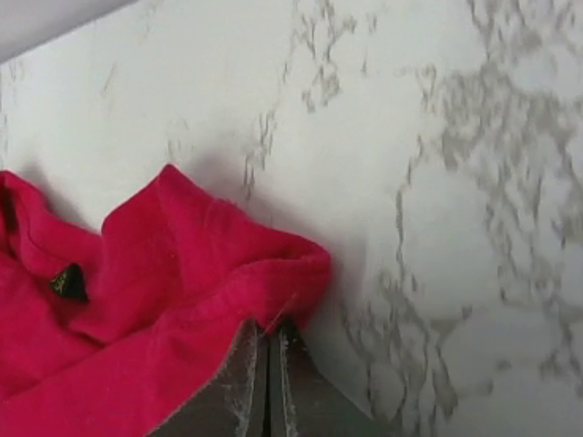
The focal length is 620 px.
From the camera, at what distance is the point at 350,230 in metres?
0.143

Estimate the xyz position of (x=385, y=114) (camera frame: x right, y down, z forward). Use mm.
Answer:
(21, -23, 138)

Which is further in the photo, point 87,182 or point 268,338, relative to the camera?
point 87,182

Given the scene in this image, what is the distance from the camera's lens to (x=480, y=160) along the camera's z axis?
12.1cm

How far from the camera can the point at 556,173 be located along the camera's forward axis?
0.111 meters

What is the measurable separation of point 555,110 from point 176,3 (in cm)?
13.1

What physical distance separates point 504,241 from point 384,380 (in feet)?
0.131

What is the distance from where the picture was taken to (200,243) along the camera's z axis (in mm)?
170

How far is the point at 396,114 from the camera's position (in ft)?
0.446

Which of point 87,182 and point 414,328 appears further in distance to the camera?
point 87,182

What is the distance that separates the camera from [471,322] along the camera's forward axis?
120 mm

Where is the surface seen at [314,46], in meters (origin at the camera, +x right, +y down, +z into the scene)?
(0.006, -0.042, 0.155)

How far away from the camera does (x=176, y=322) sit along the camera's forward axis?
173mm

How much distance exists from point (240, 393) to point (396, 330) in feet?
0.151

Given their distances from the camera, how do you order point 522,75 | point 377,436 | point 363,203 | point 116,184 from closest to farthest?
point 377,436 → point 522,75 → point 363,203 → point 116,184

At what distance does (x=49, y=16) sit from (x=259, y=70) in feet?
0.397

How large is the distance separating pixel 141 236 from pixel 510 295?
0.118 m

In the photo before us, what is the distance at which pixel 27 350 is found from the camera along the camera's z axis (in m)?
0.232

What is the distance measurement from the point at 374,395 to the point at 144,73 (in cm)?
13.5

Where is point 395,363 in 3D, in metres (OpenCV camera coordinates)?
(0.022, 0.031, 0.131)

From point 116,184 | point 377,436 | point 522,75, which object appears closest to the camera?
point 377,436

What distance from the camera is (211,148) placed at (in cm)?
18.2

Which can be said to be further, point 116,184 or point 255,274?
point 116,184
